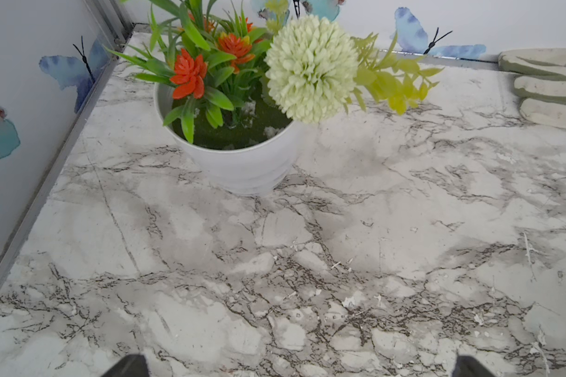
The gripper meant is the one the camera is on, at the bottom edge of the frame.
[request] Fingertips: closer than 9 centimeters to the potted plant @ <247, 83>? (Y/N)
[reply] N
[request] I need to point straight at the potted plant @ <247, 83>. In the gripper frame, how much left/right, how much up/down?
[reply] left: 3.4 centimeters; up: 5.0 centimeters
